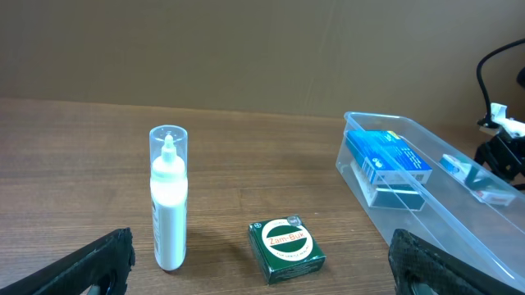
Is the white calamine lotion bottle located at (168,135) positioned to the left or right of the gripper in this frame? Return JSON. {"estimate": "left"}
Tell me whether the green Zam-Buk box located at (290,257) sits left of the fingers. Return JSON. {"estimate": false}
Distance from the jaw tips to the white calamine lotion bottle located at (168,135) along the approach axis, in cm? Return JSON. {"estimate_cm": 11.8}
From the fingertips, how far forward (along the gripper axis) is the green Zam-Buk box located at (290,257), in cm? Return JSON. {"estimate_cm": 12.1}
